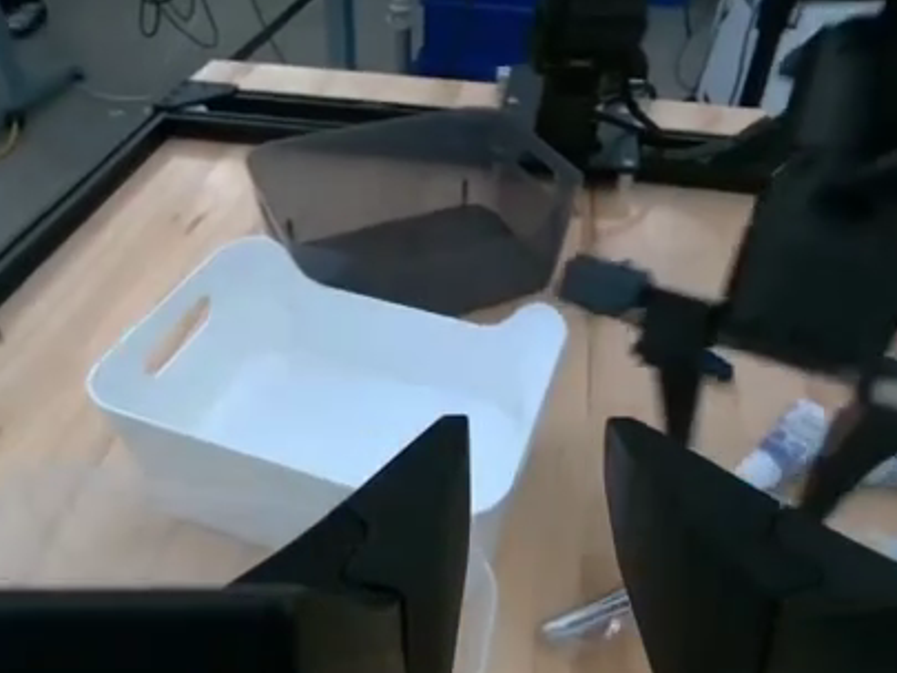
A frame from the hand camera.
Question: Is the white tray seen at (x=280, y=377) positioned to the left or right of the gripper in this frame?
Answer: Left

Question: How much distance separates the camera from the white tray seen at (x=280, y=377) in cm?
Answer: 41.7 cm

